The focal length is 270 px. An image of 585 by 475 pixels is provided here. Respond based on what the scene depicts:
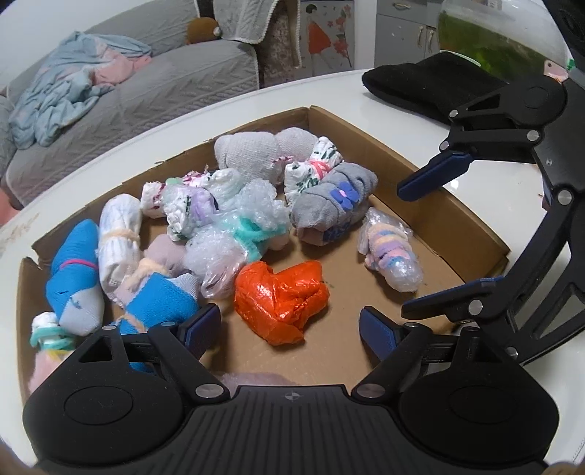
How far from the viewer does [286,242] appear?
0.606 feet

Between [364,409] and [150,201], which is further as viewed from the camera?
[150,201]

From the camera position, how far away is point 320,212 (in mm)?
167

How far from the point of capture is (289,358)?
0.156 meters

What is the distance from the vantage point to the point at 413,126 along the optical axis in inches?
12.24

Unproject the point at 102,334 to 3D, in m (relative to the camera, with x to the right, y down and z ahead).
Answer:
(-0.072, 0.033, 0.083)

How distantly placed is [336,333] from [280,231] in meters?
0.073

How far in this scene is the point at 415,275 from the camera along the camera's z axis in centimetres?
15.0

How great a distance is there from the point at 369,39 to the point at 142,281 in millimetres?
1656

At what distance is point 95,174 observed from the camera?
1.011 ft

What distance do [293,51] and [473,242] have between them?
1.216m

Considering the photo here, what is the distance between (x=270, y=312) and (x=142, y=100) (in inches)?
40.44

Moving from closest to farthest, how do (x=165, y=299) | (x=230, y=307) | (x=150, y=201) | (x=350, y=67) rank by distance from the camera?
(x=165, y=299) < (x=230, y=307) < (x=150, y=201) < (x=350, y=67)

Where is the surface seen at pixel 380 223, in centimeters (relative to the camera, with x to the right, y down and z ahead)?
(5.9, -1.6, 17.5)

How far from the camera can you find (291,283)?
5.90 inches

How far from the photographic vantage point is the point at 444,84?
11.54 inches

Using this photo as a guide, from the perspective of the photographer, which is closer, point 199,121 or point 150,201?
point 150,201

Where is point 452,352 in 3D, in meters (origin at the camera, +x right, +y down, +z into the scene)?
(0.064, 0.041, 0.089)

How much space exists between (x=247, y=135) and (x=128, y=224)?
11.7cm

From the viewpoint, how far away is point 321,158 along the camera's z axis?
0.215 m

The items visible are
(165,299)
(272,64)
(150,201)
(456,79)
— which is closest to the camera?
(165,299)

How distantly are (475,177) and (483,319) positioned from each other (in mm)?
231

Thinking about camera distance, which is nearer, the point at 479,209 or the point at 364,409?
the point at 364,409
